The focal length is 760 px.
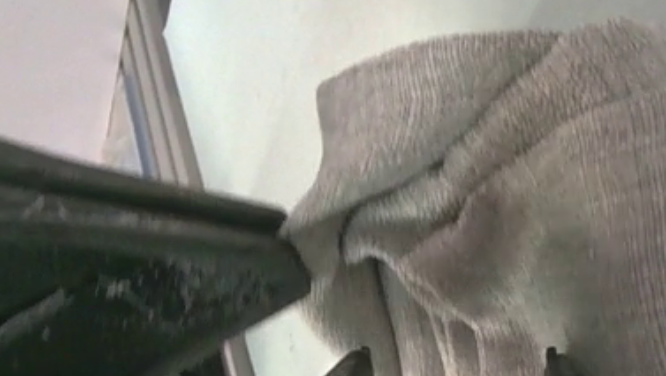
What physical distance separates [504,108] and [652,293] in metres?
0.038

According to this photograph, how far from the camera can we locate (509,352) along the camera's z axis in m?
0.142

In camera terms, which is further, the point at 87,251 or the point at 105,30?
the point at 105,30

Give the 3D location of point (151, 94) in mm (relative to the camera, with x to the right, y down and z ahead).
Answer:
(-110, -56, 509)

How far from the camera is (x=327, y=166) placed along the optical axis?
0.137 metres

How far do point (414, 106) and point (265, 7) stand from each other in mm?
207

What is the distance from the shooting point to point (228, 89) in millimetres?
368

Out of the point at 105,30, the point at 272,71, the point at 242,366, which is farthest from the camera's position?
the point at 105,30

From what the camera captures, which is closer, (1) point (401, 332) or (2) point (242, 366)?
(1) point (401, 332)

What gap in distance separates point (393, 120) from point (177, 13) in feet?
1.122

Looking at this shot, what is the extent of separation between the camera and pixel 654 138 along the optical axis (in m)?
0.111

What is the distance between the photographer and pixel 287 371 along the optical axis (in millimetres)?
304

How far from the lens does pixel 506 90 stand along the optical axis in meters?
0.124

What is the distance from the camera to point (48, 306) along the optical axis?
5.00 inches

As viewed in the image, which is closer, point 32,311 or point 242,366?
point 32,311

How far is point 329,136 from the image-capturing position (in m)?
0.141

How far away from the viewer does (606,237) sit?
0.374ft

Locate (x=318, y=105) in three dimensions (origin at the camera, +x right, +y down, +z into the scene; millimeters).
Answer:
(-2, -15, 145)

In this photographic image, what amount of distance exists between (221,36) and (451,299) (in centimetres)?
26.2

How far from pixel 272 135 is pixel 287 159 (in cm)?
1.8

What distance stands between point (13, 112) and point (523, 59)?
550 millimetres

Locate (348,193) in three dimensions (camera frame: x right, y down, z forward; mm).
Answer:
(3, 1, 133)

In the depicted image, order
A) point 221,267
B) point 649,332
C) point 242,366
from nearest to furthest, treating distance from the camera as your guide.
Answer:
point 649,332
point 221,267
point 242,366
